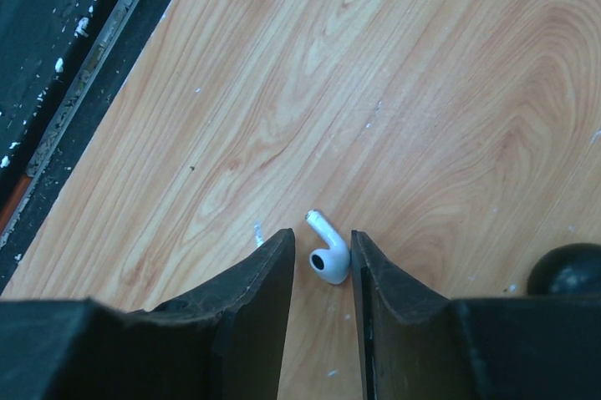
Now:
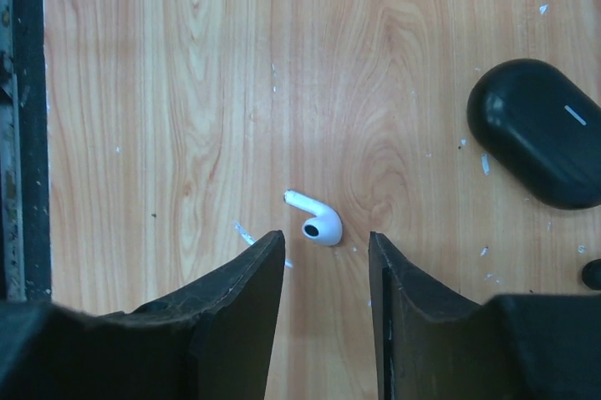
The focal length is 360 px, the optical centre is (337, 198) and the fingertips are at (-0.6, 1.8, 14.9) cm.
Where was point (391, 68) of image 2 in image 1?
[488, 175]
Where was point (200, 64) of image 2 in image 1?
[315, 60]
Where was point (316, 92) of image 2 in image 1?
[404, 152]
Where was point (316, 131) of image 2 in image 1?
[381, 188]
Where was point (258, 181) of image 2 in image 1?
[300, 199]
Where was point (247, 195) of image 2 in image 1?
[283, 204]
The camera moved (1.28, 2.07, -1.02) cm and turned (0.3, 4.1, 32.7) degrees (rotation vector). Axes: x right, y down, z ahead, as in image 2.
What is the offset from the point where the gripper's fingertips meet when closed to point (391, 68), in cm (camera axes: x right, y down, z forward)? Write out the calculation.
In image 1: (488, 175)
Lens distortion: small
With the camera's turn undone = (488, 175) rotated by (-0.3, -4.1, -32.7) degrees = (425, 108)
Disparity in y = 108 − 68 = 40 px
Pixels from centre = 108 − 198 = -90 px
Depth = (focal length × move down − pixels from centre × move ahead) / disparity = (360 × 2.07 − (-90) × (-1.02)) / 40 = (745.2 − 91.8) / 40 = 653.4 / 40 = 16.3 cm
Right of the camera = (x − centre x) × depth / focal length = (391 − 337) × 16.3 / 360 = 2.4 cm
Down from the camera = (y − centre y) × depth / focal length = (68 − 198) × 16.3 / 360 = -5.9 cm
Offset = (right, down, depth) − fingertips = (2.4, -5.9, 16.3) − (-0.6, 1.8, 14.9) = (3.0, -7.7, 1.4) cm
Between the fingers? no
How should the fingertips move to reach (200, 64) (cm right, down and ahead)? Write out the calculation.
In image 1: (315, 60)
Lens distortion: small
With the camera's turn undone = (315, 60) rotated by (-0.3, -4.1, -32.7) degrees = (219, 101)
Disparity in y = 101 − 64 = 37 px
Pixels from centre = 101 − 198 = -97 px
Depth = (focal length × move down − pixels from centre × move ahead) / disparity = (360 × 2.07 − (-97) × (-1.02)) / 37 = (745.2 − 98.94) / 37 = 646.26 / 37 = 17.5 cm
Right of the camera = (x − centre x) × depth / focal length = (200 − 337) × 17.5 / 360 = -6.7 cm
Down from the camera = (y − centre y) × depth / focal length = (64 − 198) × 17.5 / 360 = -6.5 cm
Offset = (right, down, depth) − fingertips = (-6.7, -6.5, 17.5) − (-0.6, 1.8, 14.9) = (-6.1, -8.3, 2.6) cm
Between the fingers? no
